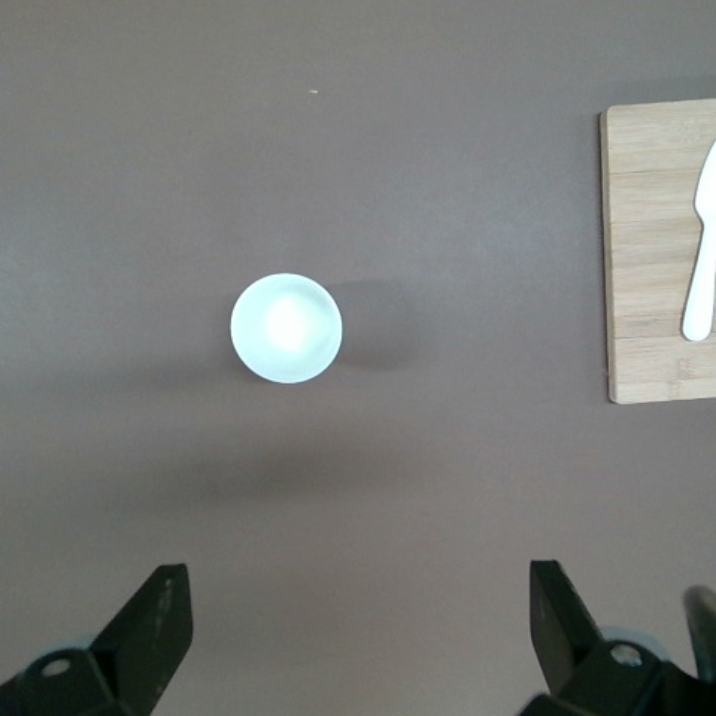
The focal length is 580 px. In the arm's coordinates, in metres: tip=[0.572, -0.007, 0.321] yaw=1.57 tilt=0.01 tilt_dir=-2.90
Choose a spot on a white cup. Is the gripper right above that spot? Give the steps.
White cup: pixel (285, 316)
Spot straight below the gripper: (381, 391)
Error right in the image ≈ -0.071 m
Error up in the image ≈ 0.064 m
Image right, in the arm's axes = (cos(yaw), sin(yaw)) = (cos(1.57), sin(1.57)) = (0.001, 1.000)
Image up, in the arm's axes = (-sin(yaw), cos(yaw)) = (-1.000, 0.001)
Move = error right × image right + error up × image up = -0.071 × (0.001, 1.000) + 0.064 × (-1.000, 0.001) = (-0.064, -0.071) m
New position = tip + move = (0.572, -0.007) + (-0.064, -0.071) = (0.508, -0.078) m
Distance to move = √((-0.064)² + (-0.071)²) = 0.096 m
Lined up (within 0.02 m)? 0.096 ≥ 0.02, so no
